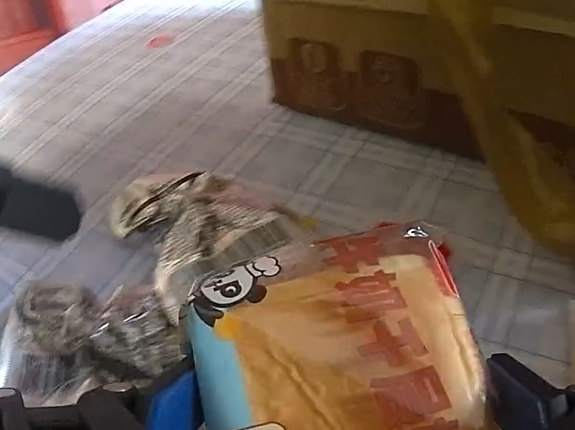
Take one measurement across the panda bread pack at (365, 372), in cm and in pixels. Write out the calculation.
Real span ~ 6.5 cm
Edge pixels: (205, 415), (475, 344)
Apparent span = sqrt((475 - 205)**2 + (415 - 344)**2) = 279 px
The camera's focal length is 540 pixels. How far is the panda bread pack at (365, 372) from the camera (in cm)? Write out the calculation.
Depth = focal length * real span / apparent span = 540 * 6.5 / 279 = 12.6 cm
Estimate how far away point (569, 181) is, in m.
0.191
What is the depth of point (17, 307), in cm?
20.1
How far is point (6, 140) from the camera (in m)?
0.331
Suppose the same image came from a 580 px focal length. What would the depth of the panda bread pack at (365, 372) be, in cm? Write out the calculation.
Depth = focal length * real span / apparent span = 580 * 6.5 / 279 = 13.5 cm
